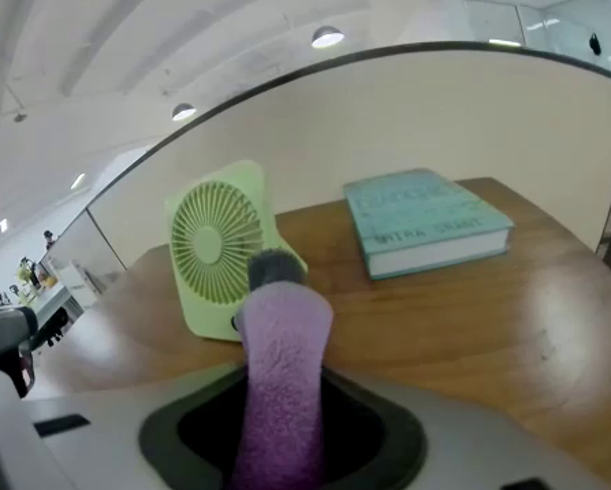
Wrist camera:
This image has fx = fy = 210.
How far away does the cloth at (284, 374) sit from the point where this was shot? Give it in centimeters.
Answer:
Around 7.3 centimeters.
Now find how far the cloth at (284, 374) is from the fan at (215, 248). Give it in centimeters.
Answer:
13.4 centimeters
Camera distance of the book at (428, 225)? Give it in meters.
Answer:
Close to 0.208 meters.
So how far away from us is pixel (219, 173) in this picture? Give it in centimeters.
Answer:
17.2 centimeters from the camera.
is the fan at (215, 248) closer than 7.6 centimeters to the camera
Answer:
no
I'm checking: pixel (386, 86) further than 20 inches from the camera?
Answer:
no
